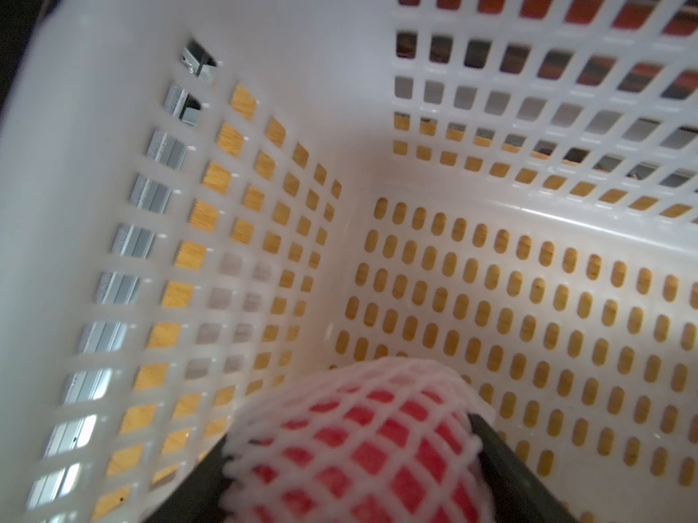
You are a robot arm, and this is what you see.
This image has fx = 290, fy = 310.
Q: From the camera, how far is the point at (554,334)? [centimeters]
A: 12.2 cm
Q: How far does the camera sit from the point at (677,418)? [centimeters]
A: 11.2 cm
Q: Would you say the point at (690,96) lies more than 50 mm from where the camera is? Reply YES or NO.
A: YES
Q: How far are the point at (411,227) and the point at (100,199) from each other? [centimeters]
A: 10.9 cm
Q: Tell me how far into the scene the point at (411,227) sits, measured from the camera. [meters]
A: 0.135 m
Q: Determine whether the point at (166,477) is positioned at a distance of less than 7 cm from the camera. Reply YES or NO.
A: NO
